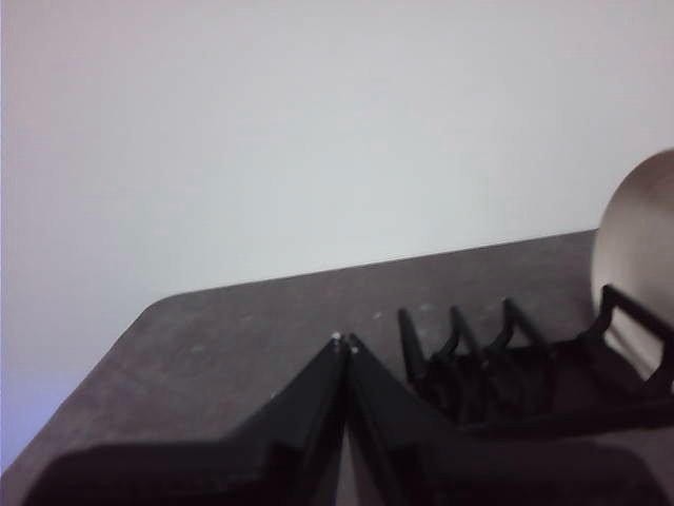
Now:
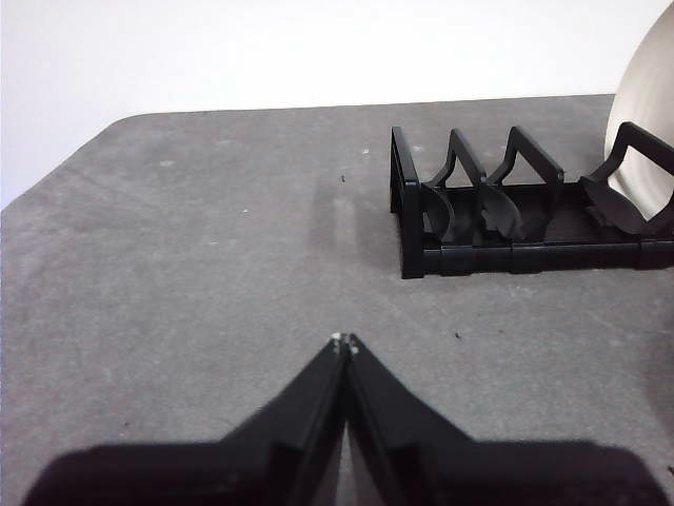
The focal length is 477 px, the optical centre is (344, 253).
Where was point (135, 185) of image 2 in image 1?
[171, 375]
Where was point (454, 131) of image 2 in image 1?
[454, 308]
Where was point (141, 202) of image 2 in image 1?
[178, 395]
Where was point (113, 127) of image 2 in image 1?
[146, 312]
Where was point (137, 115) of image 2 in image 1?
[168, 297]
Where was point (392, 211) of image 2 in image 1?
[408, 382]
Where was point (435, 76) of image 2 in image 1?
[432, 233]
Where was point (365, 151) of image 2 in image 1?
[378, 315]
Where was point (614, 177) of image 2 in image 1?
[609, 332]
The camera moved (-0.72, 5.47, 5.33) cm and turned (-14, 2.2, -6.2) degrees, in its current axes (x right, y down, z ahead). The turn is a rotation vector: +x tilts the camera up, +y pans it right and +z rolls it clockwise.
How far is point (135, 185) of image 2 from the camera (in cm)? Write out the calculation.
In image 1: (171, 375)
Lens distortion: small
Without the rotation = (171, 375) rotated by (14, -2.2, 6.2) degrees = (149, 237)
Disparity in y = 237 - 185 = 52 px
Pixels from centre = 237 - 253 = -16 px
Depth = (focal length * move down - pixels from centre * move ahead) / disparity = (477 * 5.47 - (-16) * 5.33) / 52 = (2609.19 - (-85.28)) / 52 = 2694.47 / 52 = 51.8 cm
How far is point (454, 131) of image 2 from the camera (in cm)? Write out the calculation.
In image 1: (454, 308)
Lens distortion: small
Without the rotation = (454, 308) rotated by (14, -2.2, 6.2) degrees = (435, 202)
Disparity in y = 202 - 131 = 71 px
Pixels from centre = 202 - 253 = -51 px
Depth = (focal length * move down - pixels from centre * move ahead) / disparity = (477 * 5.47 - (-51) * 5.33) / 71 = (2609.19 - (-271.83)) / 71 = 2881.02 / 71 = 40.6 cm
